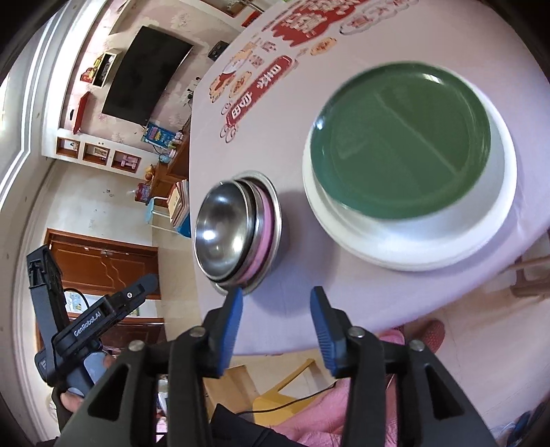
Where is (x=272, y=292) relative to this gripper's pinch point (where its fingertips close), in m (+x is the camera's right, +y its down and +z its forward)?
(-0.005, 0.032, 0.123)

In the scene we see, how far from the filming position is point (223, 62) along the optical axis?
24.52 inches

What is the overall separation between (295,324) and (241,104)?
452 millimetres

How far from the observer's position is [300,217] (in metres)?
0.24

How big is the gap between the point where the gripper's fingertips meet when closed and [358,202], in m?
0.10

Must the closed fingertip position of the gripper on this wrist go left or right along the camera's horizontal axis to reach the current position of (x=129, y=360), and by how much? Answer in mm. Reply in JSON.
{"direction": "left", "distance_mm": 55}

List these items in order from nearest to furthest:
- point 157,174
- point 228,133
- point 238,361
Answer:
point 228,133
point 238,361
point 157,174

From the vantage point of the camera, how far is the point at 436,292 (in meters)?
0.13

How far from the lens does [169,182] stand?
2.21 meters

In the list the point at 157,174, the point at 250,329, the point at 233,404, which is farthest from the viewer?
the point at 157,174

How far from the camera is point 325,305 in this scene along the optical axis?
0.320 ft

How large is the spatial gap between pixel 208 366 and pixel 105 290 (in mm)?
3482

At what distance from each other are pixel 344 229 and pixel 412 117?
121 millimetres

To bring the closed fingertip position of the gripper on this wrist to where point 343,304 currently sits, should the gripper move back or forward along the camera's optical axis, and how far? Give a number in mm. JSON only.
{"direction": "forward", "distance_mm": 58}

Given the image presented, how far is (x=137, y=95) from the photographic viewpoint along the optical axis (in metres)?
1.50

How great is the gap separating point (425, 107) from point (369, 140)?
0.07m

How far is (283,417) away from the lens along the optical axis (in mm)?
514

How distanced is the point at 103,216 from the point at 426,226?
3965 millimetres

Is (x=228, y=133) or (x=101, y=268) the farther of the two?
(x=101, y=268)

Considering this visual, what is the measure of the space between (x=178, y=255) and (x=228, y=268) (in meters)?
2.55

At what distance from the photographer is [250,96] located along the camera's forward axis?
1.268ft

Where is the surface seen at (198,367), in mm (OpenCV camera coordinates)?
(-28, 47, 61)

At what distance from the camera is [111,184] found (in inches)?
115.94

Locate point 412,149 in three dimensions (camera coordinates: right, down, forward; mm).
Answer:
(108, -70, 130)

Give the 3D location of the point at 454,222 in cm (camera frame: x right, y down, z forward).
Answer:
(14.6, -1.2, 12.5)

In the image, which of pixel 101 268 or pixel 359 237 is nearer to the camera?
pixel 359 237

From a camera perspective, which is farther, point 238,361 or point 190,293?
point 190,293
